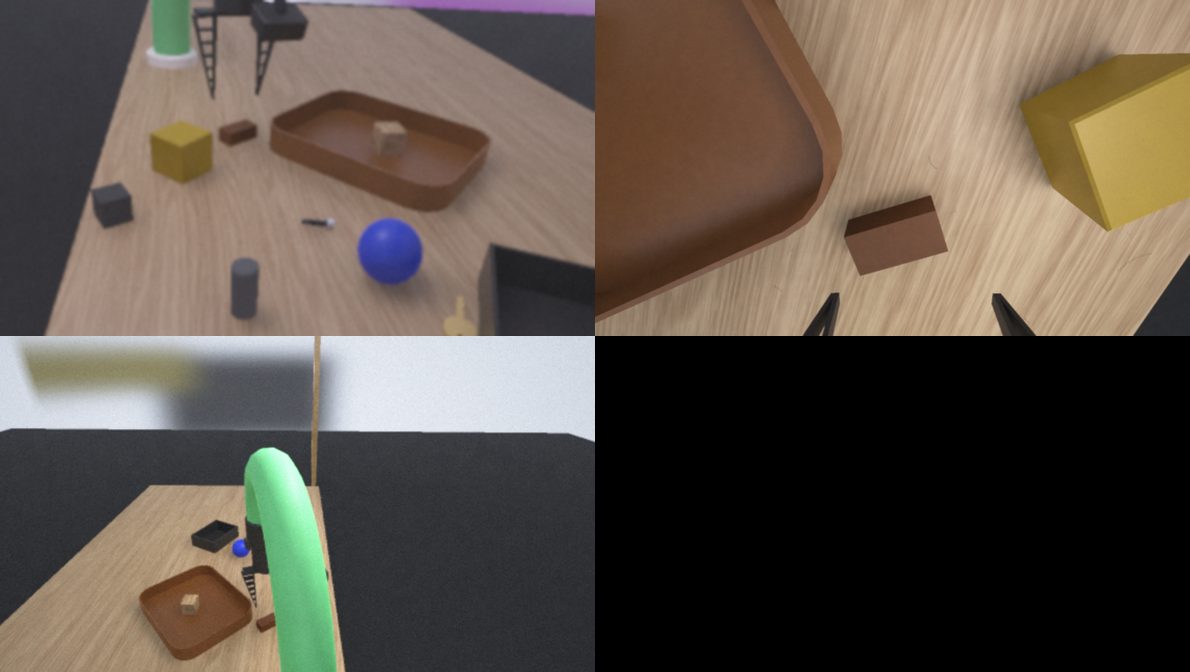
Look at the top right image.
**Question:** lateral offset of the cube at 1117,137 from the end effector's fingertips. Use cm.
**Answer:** right by 7.1 cm

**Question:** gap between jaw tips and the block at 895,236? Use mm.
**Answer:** 43 mm

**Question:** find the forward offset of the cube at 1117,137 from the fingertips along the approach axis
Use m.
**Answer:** 0.014 m

